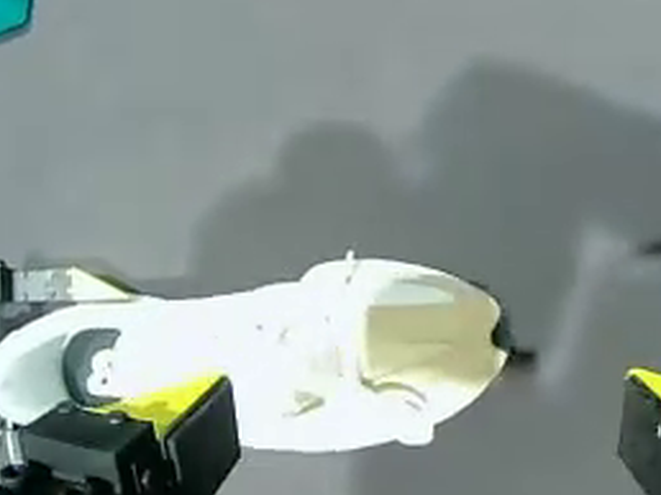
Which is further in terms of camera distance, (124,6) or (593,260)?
(124,6)

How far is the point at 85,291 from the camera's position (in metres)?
0.316

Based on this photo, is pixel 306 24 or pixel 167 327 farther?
pixel 306 24

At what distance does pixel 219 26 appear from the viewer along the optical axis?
360 millimetres

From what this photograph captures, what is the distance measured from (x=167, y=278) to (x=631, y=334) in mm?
309

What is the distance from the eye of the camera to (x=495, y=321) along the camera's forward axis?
0.901ft

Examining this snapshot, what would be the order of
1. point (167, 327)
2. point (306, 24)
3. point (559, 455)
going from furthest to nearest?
point (306, 24)
point (559, 455)
point (167, 327)

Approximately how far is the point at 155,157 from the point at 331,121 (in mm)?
126

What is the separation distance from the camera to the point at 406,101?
1.115 ft

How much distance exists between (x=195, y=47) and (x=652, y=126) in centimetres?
32.5

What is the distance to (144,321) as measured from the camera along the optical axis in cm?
28.6

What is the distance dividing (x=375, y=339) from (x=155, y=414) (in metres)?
0.195

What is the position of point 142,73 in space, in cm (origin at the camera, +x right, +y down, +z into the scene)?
(-14.1, -12.1, 36.5)

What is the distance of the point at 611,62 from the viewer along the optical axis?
12.71 inches

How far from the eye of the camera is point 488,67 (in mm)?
334

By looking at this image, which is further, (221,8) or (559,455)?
(221,8)

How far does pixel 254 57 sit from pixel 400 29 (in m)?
0.102

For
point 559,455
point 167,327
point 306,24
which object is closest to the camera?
point 167,327

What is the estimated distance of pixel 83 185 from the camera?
367mm

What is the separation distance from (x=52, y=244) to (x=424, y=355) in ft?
0.907

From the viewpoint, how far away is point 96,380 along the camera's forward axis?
12.41 inches

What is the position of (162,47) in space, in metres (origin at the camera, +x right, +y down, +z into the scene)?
(-0.127, -0.140, 0.365)

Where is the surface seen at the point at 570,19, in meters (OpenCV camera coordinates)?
(0.164, -0.159, 0.328)
